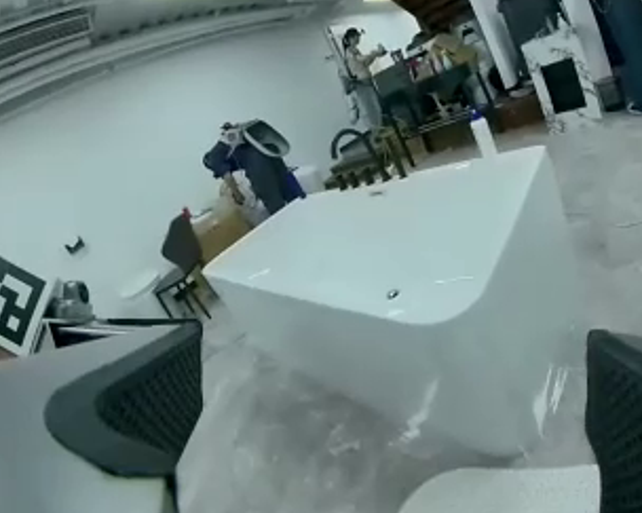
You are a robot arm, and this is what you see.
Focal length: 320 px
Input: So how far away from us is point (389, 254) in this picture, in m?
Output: roughly 0.78 meters
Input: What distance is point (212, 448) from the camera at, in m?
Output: roughly 1.34 meters
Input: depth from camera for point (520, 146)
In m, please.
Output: roughly 2.15 meters
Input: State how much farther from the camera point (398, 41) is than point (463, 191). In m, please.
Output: roughly 4.03 meters
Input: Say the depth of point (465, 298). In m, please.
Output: roughly 0.50 meters
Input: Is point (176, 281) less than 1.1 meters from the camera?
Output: no
